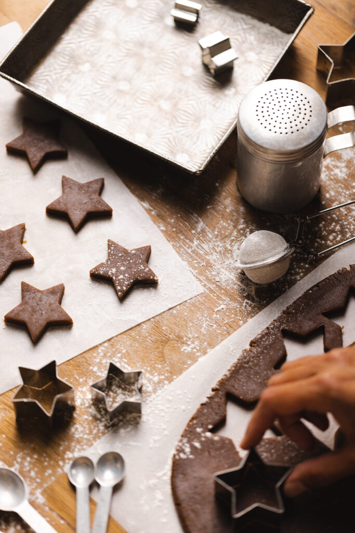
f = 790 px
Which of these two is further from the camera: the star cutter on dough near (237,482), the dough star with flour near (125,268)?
The dough star with flour
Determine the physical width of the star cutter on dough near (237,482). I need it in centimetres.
5.1 cm
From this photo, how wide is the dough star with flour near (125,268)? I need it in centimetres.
5.3 cm
